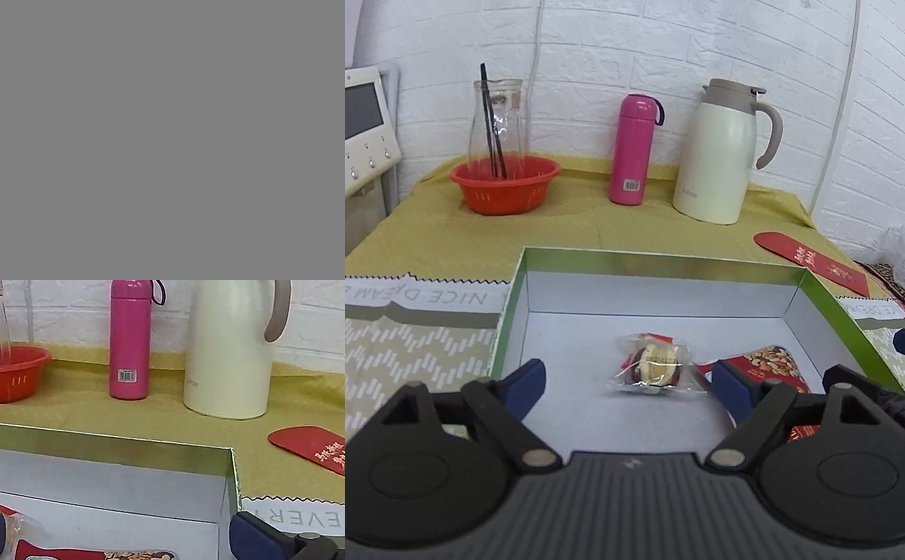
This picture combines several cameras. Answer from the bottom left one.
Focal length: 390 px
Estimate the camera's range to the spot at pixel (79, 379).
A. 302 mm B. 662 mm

B

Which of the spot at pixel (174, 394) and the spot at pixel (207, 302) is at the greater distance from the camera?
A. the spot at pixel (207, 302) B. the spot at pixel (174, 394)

B

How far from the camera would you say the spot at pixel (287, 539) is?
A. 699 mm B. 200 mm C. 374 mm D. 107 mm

D

